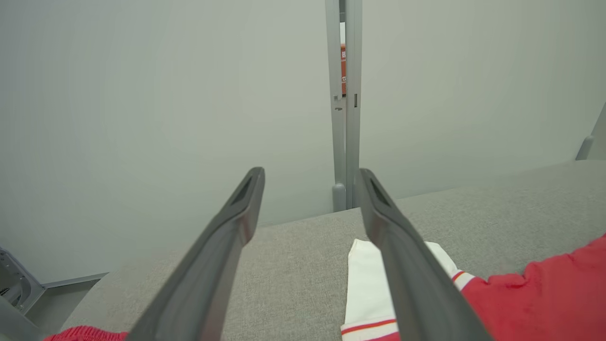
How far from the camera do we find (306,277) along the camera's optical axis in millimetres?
289

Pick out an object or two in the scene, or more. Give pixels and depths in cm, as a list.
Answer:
- grey post (351,98): 59.1 cm

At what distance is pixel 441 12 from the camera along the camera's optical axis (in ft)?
1.737

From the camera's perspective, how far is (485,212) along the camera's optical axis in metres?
0.358

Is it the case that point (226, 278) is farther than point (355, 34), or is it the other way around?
point (355, 34)

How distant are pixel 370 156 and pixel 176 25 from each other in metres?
0.572

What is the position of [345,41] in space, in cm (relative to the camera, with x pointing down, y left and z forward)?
(-28.2, -9.8, 53.1)

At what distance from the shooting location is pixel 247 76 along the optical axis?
0.525 meters

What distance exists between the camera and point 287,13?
1.587ft

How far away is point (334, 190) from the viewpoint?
71.0 centimetres

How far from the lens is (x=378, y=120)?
632 mm

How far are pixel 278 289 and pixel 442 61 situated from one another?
646mm

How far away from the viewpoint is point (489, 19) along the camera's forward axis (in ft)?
1.820

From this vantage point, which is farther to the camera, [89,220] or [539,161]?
[539,161]

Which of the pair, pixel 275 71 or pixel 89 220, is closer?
pixel 275 71

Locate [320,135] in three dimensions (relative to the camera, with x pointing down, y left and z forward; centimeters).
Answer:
(-7.5, -4.7, 62.1)

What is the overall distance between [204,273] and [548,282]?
351 millimetres

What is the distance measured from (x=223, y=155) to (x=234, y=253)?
561mm
